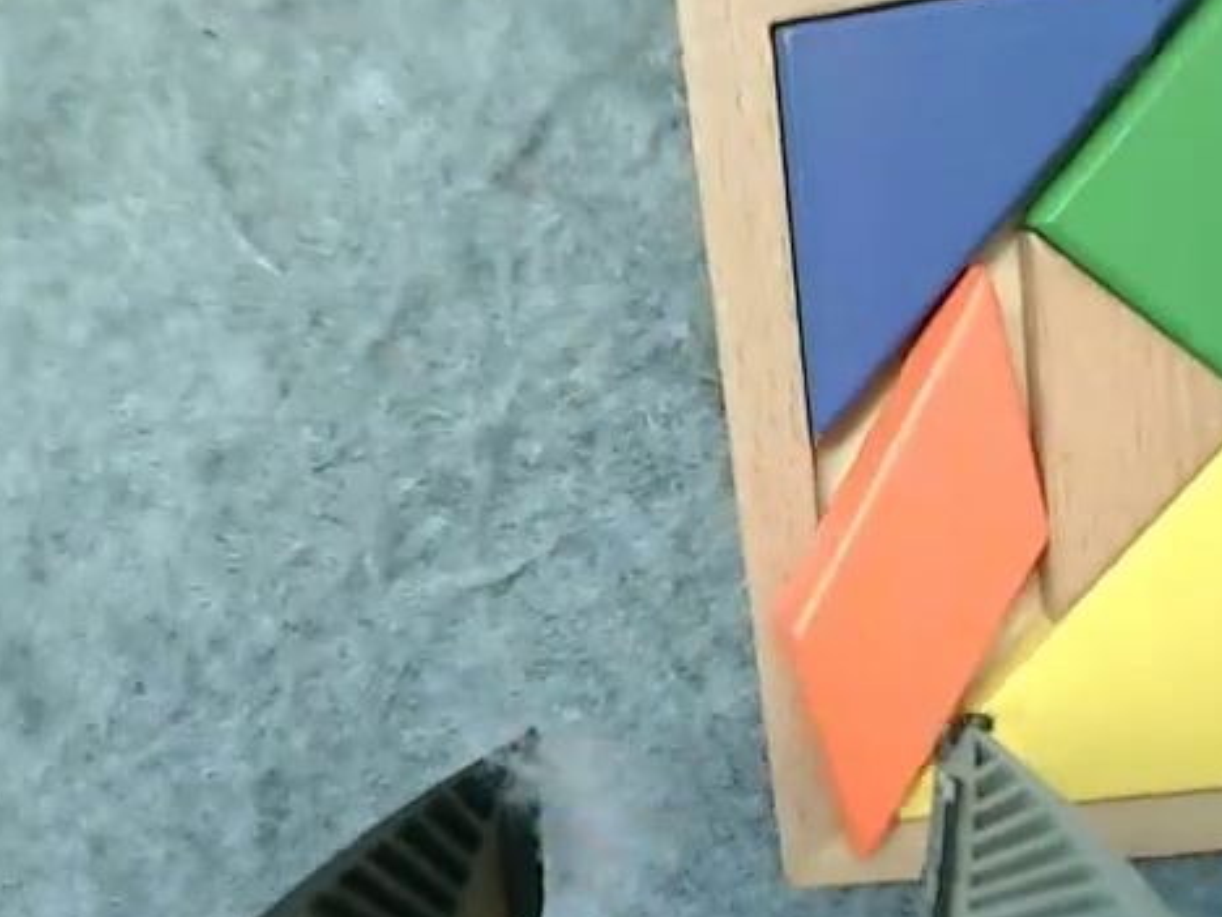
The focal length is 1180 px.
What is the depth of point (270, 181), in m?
0.151
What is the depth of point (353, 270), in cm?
15.3
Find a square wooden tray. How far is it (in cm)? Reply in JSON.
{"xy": [732, 286], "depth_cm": 14.2}
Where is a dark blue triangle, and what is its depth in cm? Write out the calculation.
Pixel: (923, 155)
Edges: (797, 21), (1017, 210)
Size in pixels = √((1017 - 797)² + (210 - 21)²) = 290 px
Physical size ≈ 3.3 cm
Distance from the camera = focal length × physical size / size in pixels = 1180 × 3.3 / 290 = 13.4 cm
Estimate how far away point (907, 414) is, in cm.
14.2
